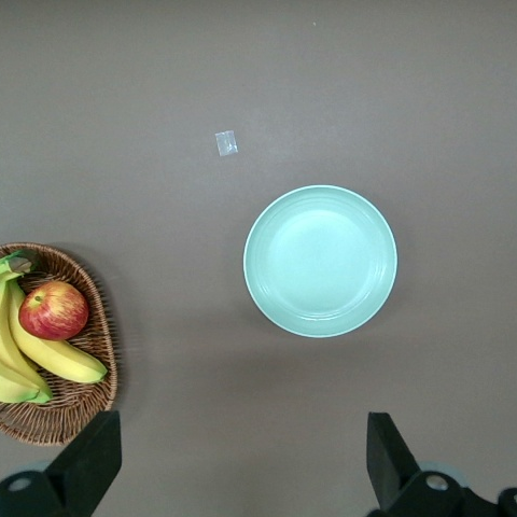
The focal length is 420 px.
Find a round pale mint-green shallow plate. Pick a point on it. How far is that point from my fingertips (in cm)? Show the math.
Where the fingertips would meet: at (245, 421), depth: about 16.4 cm
Round pale mint-green shallow plate: at (319, 250), depth: about 55.7 cm
Ahead = object depth - fingertip depth = 55.7 - 16.4 = 39.3 cm
Right of the fingertips: about 7.4 cm
Down from the fingertips: about -7.9 cm
Total distance = sqrt(ahead^2 + right^2 + down^2) = sqrt(39.3^2 + 7.4^2 + (-7.9)^2) = 40.8 cm
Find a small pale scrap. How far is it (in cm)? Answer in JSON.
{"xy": [226, 139], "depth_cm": 54.6}
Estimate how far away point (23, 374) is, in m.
0.52
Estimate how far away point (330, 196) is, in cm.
53.9
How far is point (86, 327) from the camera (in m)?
0.57
